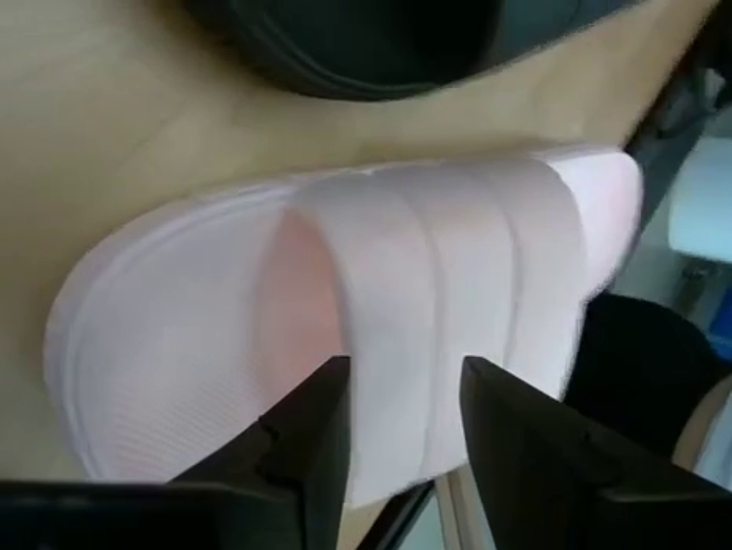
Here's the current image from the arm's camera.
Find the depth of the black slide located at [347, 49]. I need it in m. 0.117 m
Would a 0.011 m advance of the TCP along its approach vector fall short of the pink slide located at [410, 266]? yes
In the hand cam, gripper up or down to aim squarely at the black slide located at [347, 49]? up
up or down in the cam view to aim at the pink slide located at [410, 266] up
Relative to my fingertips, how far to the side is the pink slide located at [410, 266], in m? 0.006 m right
